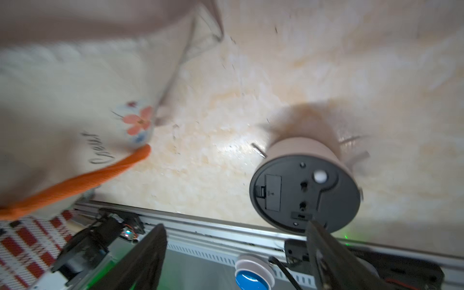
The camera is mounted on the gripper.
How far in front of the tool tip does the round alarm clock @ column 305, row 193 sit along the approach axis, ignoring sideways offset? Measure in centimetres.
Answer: Roughly 7.1 centimetres
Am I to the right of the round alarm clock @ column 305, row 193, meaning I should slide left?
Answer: No
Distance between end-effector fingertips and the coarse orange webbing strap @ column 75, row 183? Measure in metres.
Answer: Roughly 0.158 metres
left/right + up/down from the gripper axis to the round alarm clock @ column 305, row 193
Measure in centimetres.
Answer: Right by 7.6 centimetres; down by 3.5 centimetres
